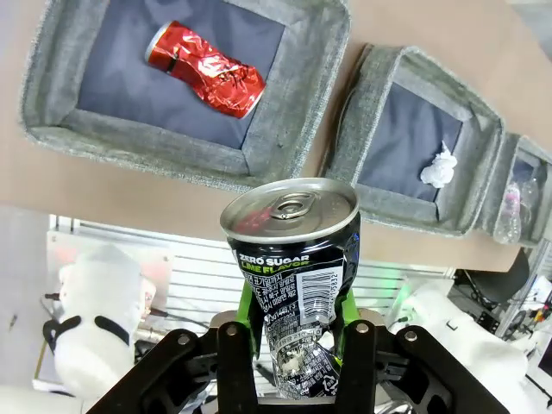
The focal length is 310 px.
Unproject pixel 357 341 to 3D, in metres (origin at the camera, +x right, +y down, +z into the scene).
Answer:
(0.027, 0.044, 0.099)

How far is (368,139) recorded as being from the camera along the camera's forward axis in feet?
1.21

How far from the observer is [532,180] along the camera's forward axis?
590 millimetres

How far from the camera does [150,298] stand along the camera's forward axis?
1.865 feet

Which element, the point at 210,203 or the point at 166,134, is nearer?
the point at 166,134

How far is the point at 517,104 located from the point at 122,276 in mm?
899

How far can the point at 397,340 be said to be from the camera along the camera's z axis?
99 mm

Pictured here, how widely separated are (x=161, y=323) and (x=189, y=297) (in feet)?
0.28

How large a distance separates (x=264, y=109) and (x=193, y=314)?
0.47 m

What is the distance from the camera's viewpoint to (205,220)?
0.43 metres

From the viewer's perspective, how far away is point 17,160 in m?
0.32

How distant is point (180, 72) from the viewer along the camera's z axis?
0.31 metres

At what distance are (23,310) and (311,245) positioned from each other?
1793 mm

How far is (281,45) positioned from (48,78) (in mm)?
296

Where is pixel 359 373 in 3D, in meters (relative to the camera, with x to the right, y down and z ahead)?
(0.024, 0.050, 0.085)

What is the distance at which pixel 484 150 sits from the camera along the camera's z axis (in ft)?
1.63

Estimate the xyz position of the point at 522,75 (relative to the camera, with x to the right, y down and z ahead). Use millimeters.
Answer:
(568, -320, 521)

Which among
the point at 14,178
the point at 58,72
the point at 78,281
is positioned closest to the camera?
the point at 58,72

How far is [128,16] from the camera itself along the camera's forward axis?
297 mm

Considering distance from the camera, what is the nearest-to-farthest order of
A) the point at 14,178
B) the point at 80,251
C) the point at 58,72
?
the point at 58,72 < the point at 14,178 < the point at 80,251

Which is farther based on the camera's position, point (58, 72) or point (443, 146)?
point (443, 146)

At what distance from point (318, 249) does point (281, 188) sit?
37 millimetres

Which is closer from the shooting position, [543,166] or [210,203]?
[210,203]
